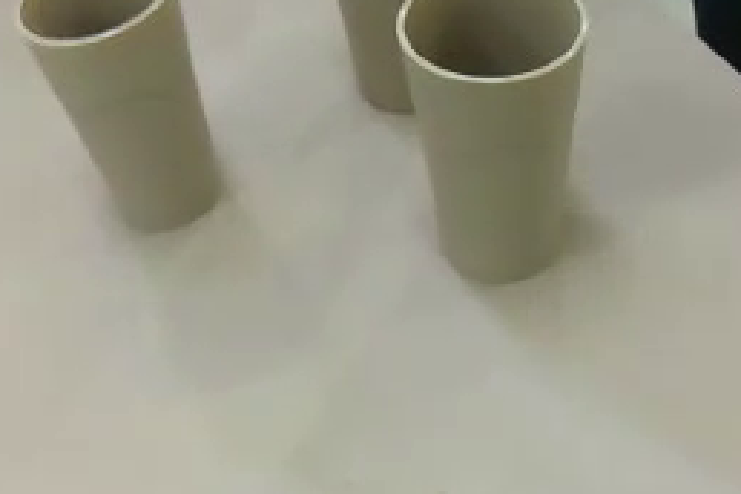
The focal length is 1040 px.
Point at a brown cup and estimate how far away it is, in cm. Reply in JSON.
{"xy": [93, 44], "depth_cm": 48.8}
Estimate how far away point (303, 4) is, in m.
0.728
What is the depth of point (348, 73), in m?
0.678
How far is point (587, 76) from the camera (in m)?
0.649
